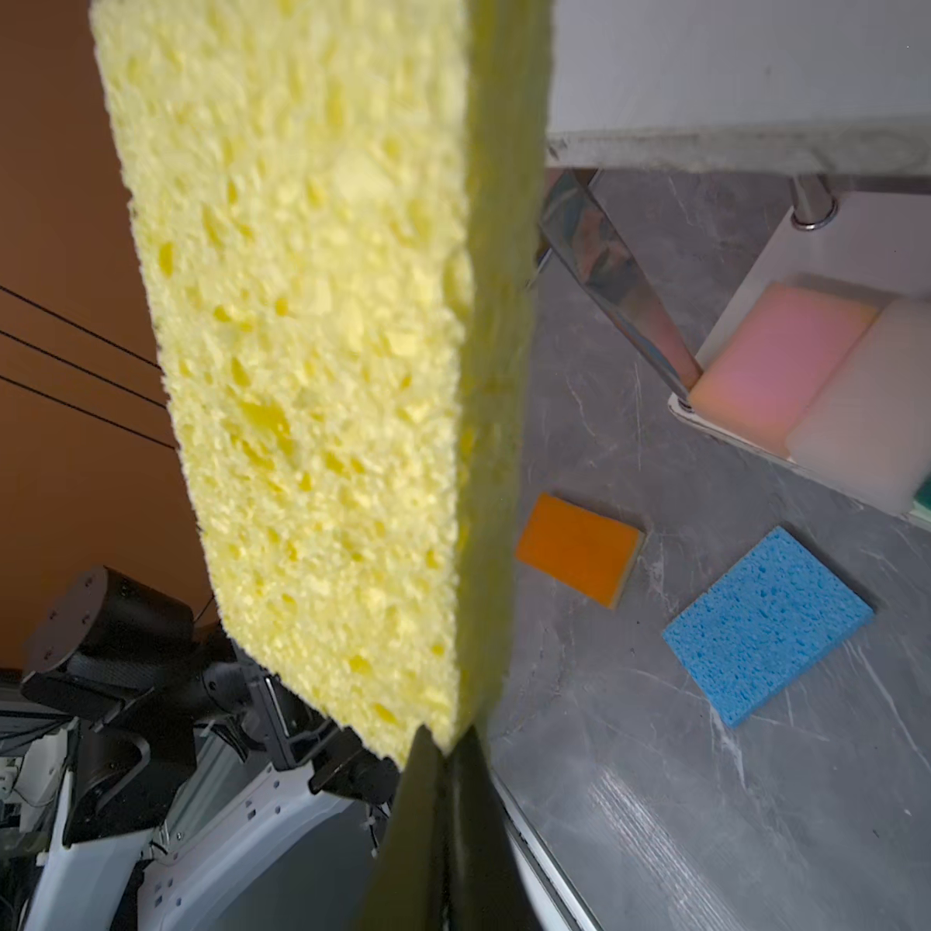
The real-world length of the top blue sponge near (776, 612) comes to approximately 11.9 centimetres.
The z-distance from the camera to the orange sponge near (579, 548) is 49.2 centimetres.
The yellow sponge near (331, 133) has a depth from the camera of 5.5 centimetres.
